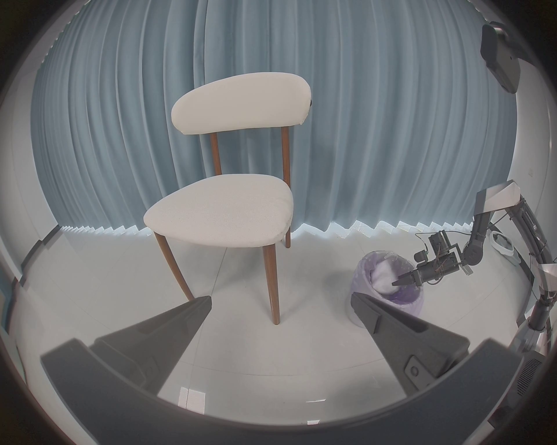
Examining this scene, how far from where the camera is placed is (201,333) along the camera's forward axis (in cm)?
45.8

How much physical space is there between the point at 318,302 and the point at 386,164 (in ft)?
2.642

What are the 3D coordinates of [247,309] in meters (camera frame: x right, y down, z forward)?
(-0.127, 0.356, 0.555)

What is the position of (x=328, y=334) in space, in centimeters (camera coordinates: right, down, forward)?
(18.7, 41.7, 46.1)

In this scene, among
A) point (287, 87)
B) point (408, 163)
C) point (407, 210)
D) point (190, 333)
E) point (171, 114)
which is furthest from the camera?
point (407, 210)

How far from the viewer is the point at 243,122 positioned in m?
0.442

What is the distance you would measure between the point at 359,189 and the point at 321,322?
0.685 meters

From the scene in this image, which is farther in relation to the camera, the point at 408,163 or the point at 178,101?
the point at 408,163

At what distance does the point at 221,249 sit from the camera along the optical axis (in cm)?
82.3

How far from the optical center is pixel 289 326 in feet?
1.633

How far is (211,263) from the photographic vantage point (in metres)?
0.732

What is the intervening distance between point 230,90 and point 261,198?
1.188 feet

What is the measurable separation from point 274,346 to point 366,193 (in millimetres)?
939

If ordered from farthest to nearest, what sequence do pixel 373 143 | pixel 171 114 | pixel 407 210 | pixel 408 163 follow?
pixel 407 210 > pixel 408 163 > pixel 373 143 > pixel 171 114

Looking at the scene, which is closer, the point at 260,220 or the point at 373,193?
the point at 260,220

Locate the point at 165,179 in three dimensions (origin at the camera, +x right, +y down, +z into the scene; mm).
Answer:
(-640, -246, 709)

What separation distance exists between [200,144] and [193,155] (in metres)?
0.066

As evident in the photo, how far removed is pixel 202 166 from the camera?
28.34 inches

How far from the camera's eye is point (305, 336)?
0.461 m

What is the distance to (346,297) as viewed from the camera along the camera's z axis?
1.911 ft

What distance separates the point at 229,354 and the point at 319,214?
0.815 metres

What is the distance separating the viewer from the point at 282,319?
0.521 m

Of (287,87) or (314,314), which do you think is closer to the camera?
(287,87)
